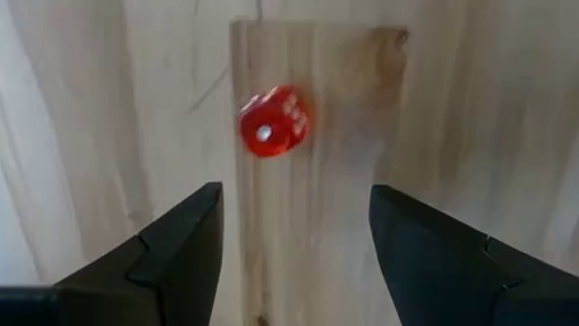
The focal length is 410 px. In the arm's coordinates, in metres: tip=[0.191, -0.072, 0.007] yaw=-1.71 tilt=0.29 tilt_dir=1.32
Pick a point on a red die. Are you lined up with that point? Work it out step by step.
Red die: pixel (273, 117)
Spot straight below the gripper: (304, 192)
Gap right in the picture ≈ -0.007 m
Gap up in the picture ≈ 0.025 m
Picture right, in the arm's axes = (cos(yaw), sin(yaw)) = (cos(-1.71), sin(-1.71)) = (-0.139, -0.990)
Picture up, in the arm's axes = (-sin(yaw), cos(yaw)) = (0.990, -0.139)
Move = gap right × picture right + gap up × picture up = -0.007 × (-0.139, -0.990) + 0.025 × (0.990, -0.139) = (0.026, 0.003) m
New position = tip + move = (0.191, -0.072) + (0.026, 0.003) = (0.217, -0.069) m
Length of the move = √(0.026² + 0.003²) = 0.026 m
Lined up (within 0.02 m)? 0.026 ≥ 0.02, so no
